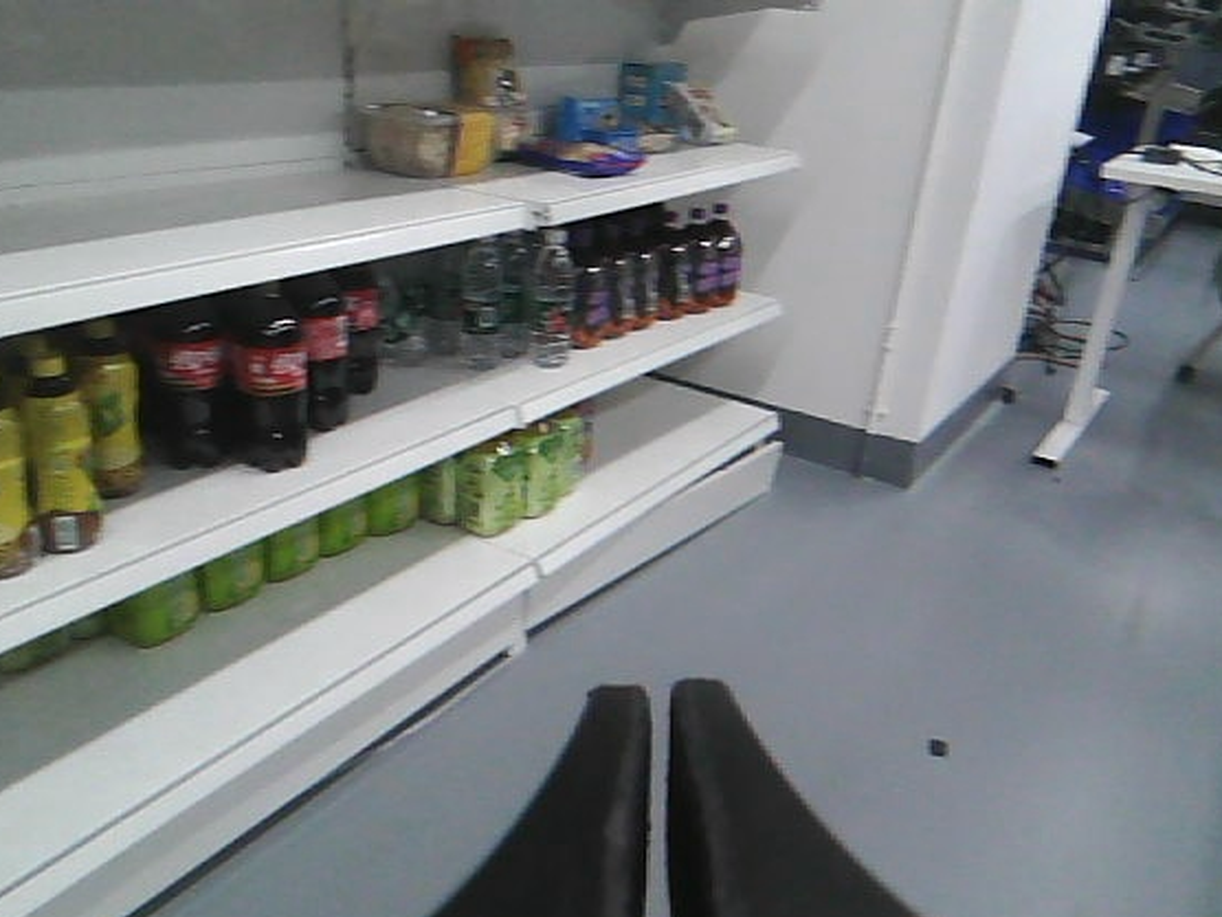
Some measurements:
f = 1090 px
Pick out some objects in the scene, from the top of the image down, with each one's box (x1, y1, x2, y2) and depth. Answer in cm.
blue box: [620, 62, 688, 128]; 215.0 cm
white shelf: [462, 143, 800, 224]; 159.9 cm
clear water bottle: [530, 229, 574, 367]; 174.2 cm
clear water bottle: [499, 233, 532, 358]; 174.9 cm
clear water bottle: [462, 237, 501, 369]; 170.5 cm
small dark bottle: [334, 264, 382, 394]; 153.3 cm
small dark bottle: [281, 273, 349, 431]; 140.1 cm
small dark bottle: [224, 290, 308, 473]; 129.2 cm
small dark bottle: [143, 299, 229, 468]; 126.9 cm
green snack package: [457, 440, 525, 537]; 172.7 cm
green snack package: [420, 457, 457, 526]; 174.8 cm
green snack package: [365, 475, 420, 537]; 170.8 cm
green snack package: [319, 497, 369, 556]; 163.1 cm
green snack package: [264, 517, 319, 583]; 155.1 cm
green snack package: [196, 541, 266, 611]; 147.6 cm
green snack package: [108, 574, 200, 649]; 138.2 cm

